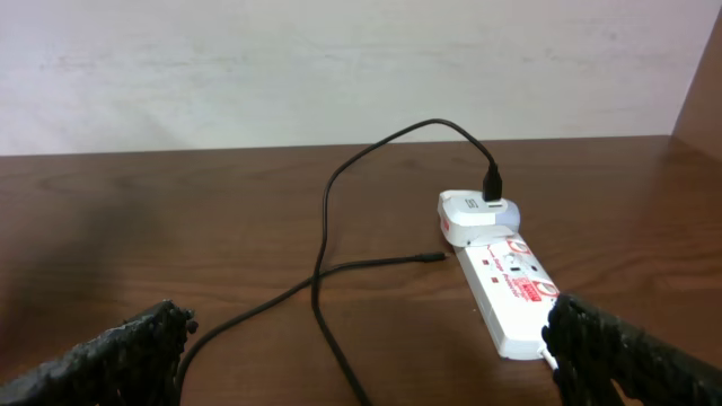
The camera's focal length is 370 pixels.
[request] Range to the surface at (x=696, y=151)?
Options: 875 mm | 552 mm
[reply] 552 mm
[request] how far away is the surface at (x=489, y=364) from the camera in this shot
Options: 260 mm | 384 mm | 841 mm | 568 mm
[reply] 260 mm
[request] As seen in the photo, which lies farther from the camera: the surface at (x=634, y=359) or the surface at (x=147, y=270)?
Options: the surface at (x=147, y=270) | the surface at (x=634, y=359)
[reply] the surface at (x=147, y=270)
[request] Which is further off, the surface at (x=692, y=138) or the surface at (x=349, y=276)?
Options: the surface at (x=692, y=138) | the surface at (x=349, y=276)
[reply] the surface at (x=692, y=138)
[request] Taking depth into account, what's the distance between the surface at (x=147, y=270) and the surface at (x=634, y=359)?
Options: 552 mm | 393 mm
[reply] 393 mm
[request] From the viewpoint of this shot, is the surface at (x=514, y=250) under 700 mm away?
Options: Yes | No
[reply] Yes
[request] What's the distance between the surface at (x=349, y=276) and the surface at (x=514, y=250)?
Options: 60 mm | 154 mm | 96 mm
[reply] 154 mm
